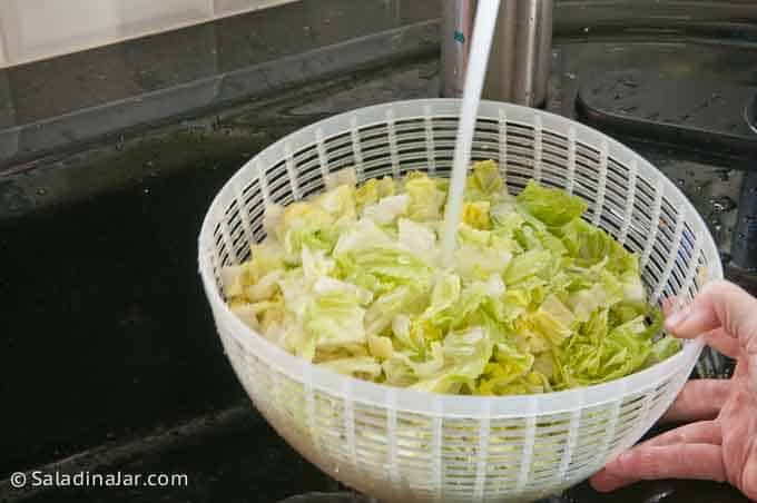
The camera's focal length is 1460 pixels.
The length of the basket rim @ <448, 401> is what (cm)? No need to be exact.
23cm.
